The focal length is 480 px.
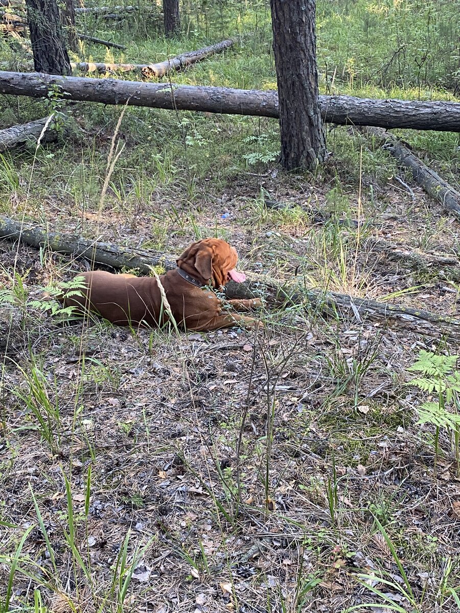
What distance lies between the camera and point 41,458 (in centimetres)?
268

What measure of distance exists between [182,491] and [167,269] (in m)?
2.20

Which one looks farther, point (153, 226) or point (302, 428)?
point (153, 226)

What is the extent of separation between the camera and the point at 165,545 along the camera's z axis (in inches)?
88.0

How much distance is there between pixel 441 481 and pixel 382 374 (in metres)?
0.80

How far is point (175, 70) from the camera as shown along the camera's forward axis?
9.25 m

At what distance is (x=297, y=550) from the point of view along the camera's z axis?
217 centimetres

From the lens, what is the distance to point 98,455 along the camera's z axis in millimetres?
2703

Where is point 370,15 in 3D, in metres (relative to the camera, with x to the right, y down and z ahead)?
(3.20, -6.65, 10.91)

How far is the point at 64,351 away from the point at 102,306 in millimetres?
444

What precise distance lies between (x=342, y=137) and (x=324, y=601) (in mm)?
6105

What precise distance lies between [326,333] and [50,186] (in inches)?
169

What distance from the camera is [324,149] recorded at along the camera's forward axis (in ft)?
20.3

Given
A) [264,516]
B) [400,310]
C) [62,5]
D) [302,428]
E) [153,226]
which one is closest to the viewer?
[264,516]

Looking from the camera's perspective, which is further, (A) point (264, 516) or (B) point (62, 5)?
(B) point (62, 5)

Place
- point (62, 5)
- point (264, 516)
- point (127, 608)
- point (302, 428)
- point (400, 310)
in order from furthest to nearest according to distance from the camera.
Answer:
1. point (62, 5)
2. point (400, 310)
3. point (302, 428)
4. point (264, 516)
5. point (127, 608)

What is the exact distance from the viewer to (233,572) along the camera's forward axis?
83.4 inches

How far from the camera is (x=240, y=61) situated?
9.27 metres

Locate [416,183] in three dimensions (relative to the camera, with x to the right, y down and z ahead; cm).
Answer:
(232, -152, 592)

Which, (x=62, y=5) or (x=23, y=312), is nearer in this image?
(x=23, y=312)

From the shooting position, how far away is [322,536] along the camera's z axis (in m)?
2.21

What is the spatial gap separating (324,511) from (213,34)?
40.2 feet

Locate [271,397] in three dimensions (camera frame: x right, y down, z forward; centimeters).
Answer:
(26, 58, 303)
